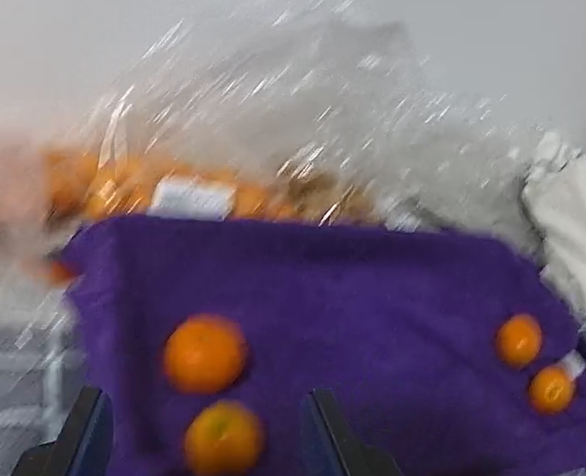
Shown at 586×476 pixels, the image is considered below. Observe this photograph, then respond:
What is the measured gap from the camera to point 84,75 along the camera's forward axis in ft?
1.300

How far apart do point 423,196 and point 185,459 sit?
1.046 feet

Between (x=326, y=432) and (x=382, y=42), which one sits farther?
(x=382, y=42)

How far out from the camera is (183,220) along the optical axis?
341 mm

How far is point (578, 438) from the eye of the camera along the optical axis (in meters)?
0.257

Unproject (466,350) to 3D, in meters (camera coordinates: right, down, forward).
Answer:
(0.122, 0.075, 0.345)

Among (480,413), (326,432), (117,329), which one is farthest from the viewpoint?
(480,413)

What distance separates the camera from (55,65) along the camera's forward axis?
15.04 inches

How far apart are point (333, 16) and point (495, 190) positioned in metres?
0.247

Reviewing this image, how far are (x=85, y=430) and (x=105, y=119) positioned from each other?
0.336 m

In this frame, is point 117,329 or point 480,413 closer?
point 117,329

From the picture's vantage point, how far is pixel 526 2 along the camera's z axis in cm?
49.8

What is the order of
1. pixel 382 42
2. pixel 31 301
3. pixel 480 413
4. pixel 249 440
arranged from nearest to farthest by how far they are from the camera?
pixel 249 440
pixel 31 301
pixel 480 413
pixel 382 42

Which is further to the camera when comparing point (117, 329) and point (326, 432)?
point (117, 329)

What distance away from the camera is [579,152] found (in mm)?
606

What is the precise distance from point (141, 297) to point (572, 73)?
1.901 ft

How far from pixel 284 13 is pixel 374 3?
0.090 metres

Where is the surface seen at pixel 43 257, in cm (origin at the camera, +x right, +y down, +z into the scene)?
(-14.4, 1.1, 28.2)

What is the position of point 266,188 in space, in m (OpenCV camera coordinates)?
(-0.022, -0.040, 0.430)

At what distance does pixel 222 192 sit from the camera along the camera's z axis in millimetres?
389

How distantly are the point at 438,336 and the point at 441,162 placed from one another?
0.212 metres

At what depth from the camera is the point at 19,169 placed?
31.8 centimetres

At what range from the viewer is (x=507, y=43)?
0.520 metres
